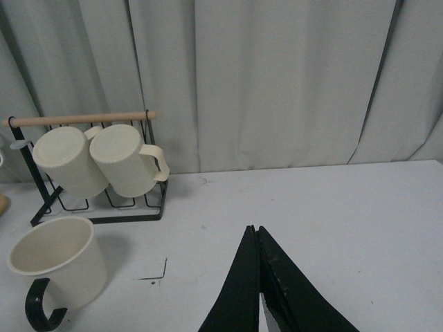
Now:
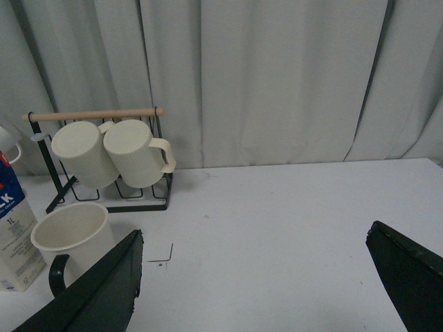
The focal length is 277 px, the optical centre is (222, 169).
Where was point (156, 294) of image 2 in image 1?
[147, 318]
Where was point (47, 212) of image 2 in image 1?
[31, 225]
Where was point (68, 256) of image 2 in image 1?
[48, 280]
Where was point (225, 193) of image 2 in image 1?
[223, 200]
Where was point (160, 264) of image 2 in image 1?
[152, 282]
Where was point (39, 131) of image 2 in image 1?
[22, 137]
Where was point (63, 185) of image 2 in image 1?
[50, 194]
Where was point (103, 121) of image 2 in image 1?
[91, 125]
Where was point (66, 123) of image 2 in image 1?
[51, 128]
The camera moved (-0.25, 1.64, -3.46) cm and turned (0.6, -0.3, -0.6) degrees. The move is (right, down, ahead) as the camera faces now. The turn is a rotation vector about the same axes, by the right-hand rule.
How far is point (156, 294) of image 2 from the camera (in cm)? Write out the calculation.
In image 1: (147, 318)
Lens distortion: small
Without the rotation = (147, 318) rotated by (-0.6, 0.3, 0.6) degrees = (147, 321)
Disparity in y = 321 - 294 = 27 px
Pixels from centre = 321 - 169 = 152 px
Depth = (focal length * move down - pixels from centre * move ahead) / disparity = (277 * 1.64 - 152 * (-3.46)) / 27 = (454.28 - (-525.92)) / 27 = 980.2 / 27 = 36.3 cm
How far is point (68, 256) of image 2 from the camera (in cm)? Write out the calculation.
In image 1: (48, 280)
Lens distortion: small
Without the rotation = (48, 280) rotated by (-0.6, 0.3, 0.6) degrees = (48, 281)
Disparity in y = 281 - 256 = 25 px
Pixels from centre = 281 - 169 = 112 px
Depth = (focal length * move down - pixels from centre * move ahead) / disparity = (277 * 1.64 - 112 * (-3.46)) / 25 = (454.28 - (-387.52)) / 25 = 841.8 / 25 = 33.7 cm
